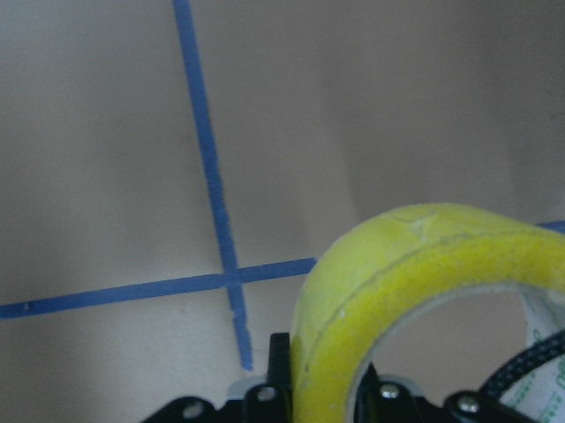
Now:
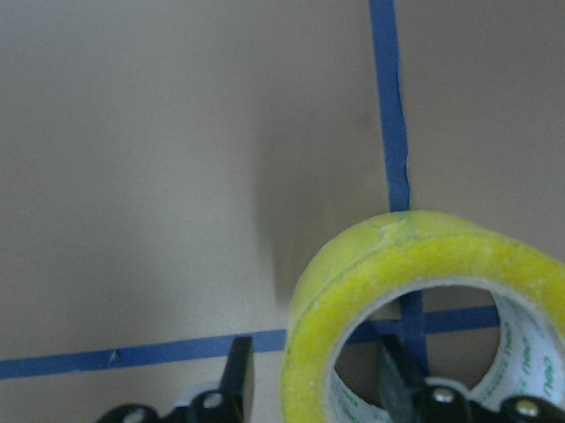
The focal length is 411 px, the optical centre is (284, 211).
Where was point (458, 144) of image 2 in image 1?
[252, 151]
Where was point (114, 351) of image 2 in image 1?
[27, 303]
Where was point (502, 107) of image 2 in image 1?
[279, 126]
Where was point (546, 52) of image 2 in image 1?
[305, 89]
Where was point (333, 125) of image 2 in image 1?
[168, 140]
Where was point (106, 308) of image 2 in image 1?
[19, 271]
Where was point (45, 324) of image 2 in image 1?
out of view
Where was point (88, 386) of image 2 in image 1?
[9, 328]
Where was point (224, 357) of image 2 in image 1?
[104, 304]
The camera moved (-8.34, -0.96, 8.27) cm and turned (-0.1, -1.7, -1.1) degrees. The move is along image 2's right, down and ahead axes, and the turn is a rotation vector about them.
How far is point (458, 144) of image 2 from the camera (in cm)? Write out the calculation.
Match in image 1: (252, 151)
Lens distortion: small
Without the rotation = (252, 151) rotated by (0.1, 1.7, 1.1) degrees = (265, 150)
Shift in x = 265 - 458 = -193 px
Pixels from centre = 265 - 284 = -19 px
Depth = (focal length × move right - pixels from centre × move ahead) / shift = (411 × (-8.34) - (-19) × 8.27) / (-193) = (-3427.74 - (-157.13)) / (-193) = -3270.61 / (-193) = 16.9 cm
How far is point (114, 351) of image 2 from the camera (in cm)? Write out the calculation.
Match in image 1: (27, 303)
Lens distortion: small
Without the rotation = (27, 303) rotated by (0.1, 1.7, 1.1) degrees = (42, 296)
Shift in x = 42 - 114 = -72 px
Pixels from centre = 42 - 284 = -242 px
Depth = (focal length × move right - pixels from centre × move ahead) / shift = (411 × (-8.34) - (-242) × 8.27) / (-72) = (-3427.74 - (-2001.34)) / (-72) = -1426.4 / (-72) = 19.8 cm
